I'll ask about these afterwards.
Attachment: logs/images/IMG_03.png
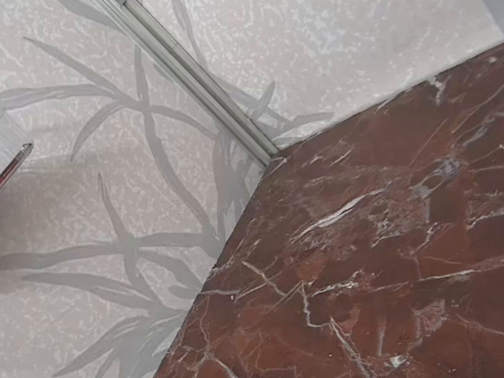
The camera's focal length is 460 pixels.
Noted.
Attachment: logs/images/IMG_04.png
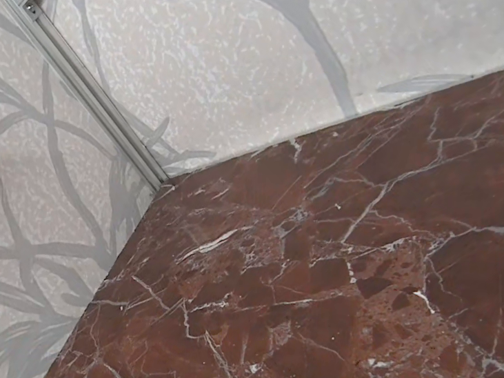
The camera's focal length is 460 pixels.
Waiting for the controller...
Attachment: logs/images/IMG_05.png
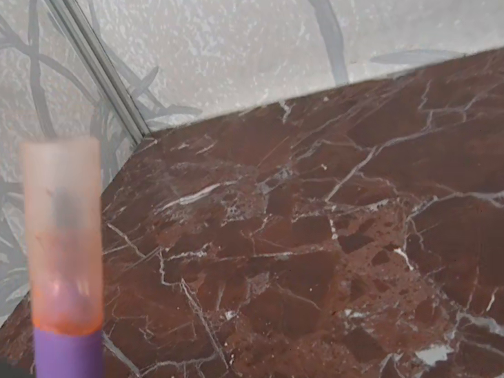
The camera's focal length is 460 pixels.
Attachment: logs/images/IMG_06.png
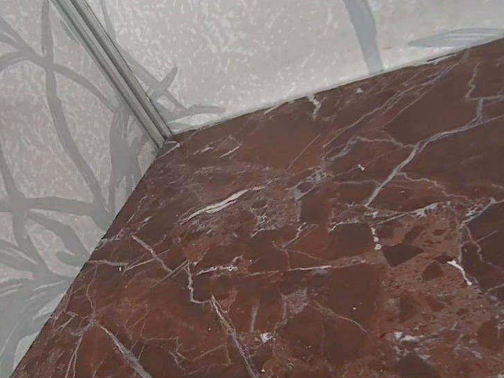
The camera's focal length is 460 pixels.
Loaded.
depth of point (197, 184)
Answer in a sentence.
Along the camera's viewing axis, point (197, 184) is 68.1 cm out.
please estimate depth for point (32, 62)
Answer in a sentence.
Point (32, 62) is at a depth of 71.6 cm.
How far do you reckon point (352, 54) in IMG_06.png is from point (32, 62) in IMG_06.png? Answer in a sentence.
The direct distance between point (352, 54) in IMG_06.png and point (32, 62) in IMG_06.png works out to 46.8 cm.
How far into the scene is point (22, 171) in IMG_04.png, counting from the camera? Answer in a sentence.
From the lens, point (22, 171) in IMG_04.png is about 72.5 cm away.
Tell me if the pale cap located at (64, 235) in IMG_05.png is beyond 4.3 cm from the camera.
Yes.
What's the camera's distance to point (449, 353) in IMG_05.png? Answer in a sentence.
Relative to the camera, point (449, 353) in IMG_05.png sits at a depth of 34.0 cm.
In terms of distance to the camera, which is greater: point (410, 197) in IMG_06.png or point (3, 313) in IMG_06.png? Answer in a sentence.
Out of point (410, 197) in IMG_06.png and point (3, 313) in IMG_06.png, the one further from the camera is point (3, 313) in IMG_06.png.
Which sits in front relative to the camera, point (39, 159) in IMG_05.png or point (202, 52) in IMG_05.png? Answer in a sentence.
Of point (39, 159) in IMG_05.png and point (202, 52) in IMG_05.png, the one in front from the camera's view is point (39, 159) in IMG_05.png.
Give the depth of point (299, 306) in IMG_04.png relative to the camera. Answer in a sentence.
Point (299, 306) in IMG_04.png has a depth from the camera of 47.4 cm.
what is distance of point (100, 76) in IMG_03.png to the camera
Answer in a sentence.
Relative to the camera, point (100, 76) in IMG_03.png sits at a depth of 75.5 cm.
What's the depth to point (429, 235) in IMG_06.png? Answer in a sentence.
The distance from the camera to point (429, 235) in IMG_06.png is 42.3 cm.
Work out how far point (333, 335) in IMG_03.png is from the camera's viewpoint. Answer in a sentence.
The camera is separated from point (333, 335) in IMG_03.png by 44.7 cm.
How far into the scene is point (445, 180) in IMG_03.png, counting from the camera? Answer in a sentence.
In camera coordinates, point (445, 180) in IMG_03.png has a depth of 49.4 cm.
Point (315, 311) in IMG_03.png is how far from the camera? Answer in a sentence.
The estimated depth of point (315, 311) in IMG_03.png from the camera is 48.8 cm.
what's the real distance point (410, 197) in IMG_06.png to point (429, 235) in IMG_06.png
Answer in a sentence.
The estimated distance from point (429, 235) in IMG_06.png to point (410, 197) in IMG_06.png is 5.1 cm.
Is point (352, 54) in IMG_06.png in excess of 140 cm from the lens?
No.
